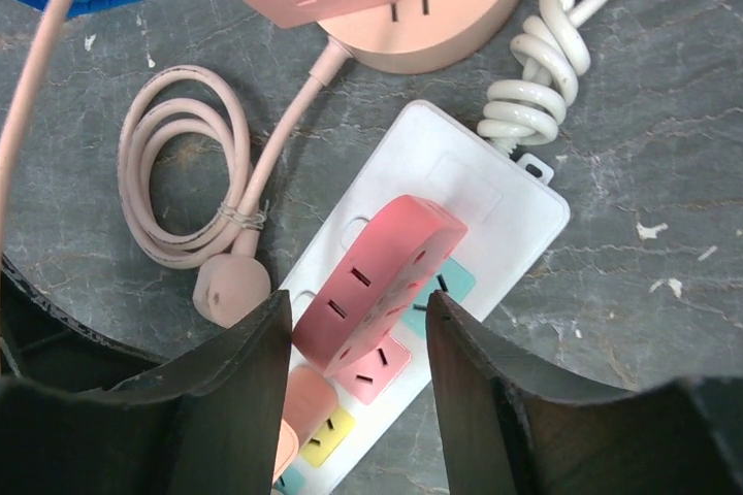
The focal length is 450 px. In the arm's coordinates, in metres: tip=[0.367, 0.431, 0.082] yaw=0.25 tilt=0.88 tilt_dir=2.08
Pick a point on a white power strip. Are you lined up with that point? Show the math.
White power strip: at (434, 162)
Going straight down, the gripper lands at: (359, 299)
Error right in the picture ≈ 0.019 m
Error up in the picture ≈ 0.050 m
Picture right, in the arm's axes = (cos(yaw), sin(yaw)) = (cos(0.25), sin(0.25)) = (0.969, 0.247)
Picture up, in the arm's axes = (-sin(yaw), cos(yaw)) = (-0.247, 0.969)
Move = error right × picture right + error up × picture up = 0.019 × (0.969, 0.247) + 0.050 × (-0.247, 0.969) = (0.006, 0.053) m
Target = tip + move = (0.367, 0.431) + (0.006, 0.053) = (0.373, 0.484) m
Length of the move = √(0.006² + 0.053²) = 0.053 m
Lined up (within 0.02 m)? 0.053 ≥ 0.02, so no
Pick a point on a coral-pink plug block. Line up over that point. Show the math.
Coral-pink plug block: at (404, 244)
Going straight down, the gripper lands at: (359, 299)
Error right in the picture ≈ 0.017 m
Error up in the picture ≈ 0.018 m
Picture right, in the arm's axes = (cos(yaw), sin(yaw)) = (cos(0.25), sin(0.25)) = (0.969, 0.247)
Picture up, in the arm's axes = (-sin(yaw), cos(yaw)) = (-0.247, 0.969)
Move = error right × picture right + error up × picture up = 0.017 × (0.969, 0.247) + 0.018 × (-0.247, 0.969) = (0.012, 0.022) m
Target = tip + move = (0.367, 0.431) + (0.012, 0.022) = (0.379, 0.453) m
Length of the move = √(0.012² + 0.022²) = 0.025 m
Lined up before moving (within 0.02 m)? 0.025 ≥ 0.02, so no
